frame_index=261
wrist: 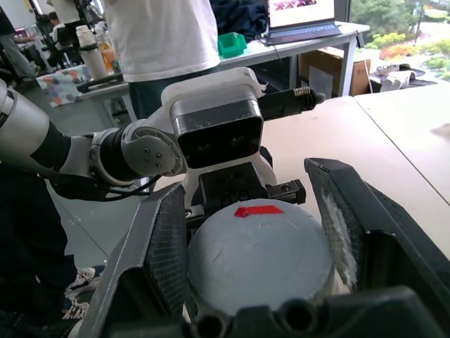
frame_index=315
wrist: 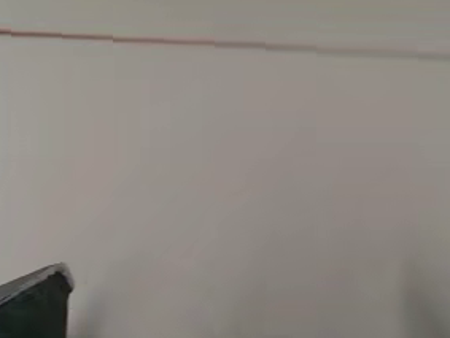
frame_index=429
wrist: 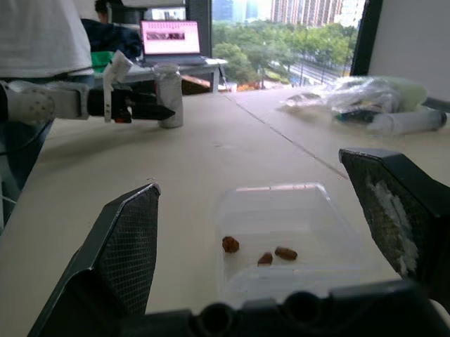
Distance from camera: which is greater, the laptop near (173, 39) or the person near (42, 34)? laptop
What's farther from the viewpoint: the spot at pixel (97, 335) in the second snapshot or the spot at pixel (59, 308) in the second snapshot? spot at pixel (97, 335) in the second snapshot
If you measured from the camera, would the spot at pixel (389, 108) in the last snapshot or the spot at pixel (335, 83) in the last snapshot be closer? spot at pixel (389, 108) in the last snapshot
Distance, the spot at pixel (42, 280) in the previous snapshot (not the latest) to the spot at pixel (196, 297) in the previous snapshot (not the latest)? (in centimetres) 4.7
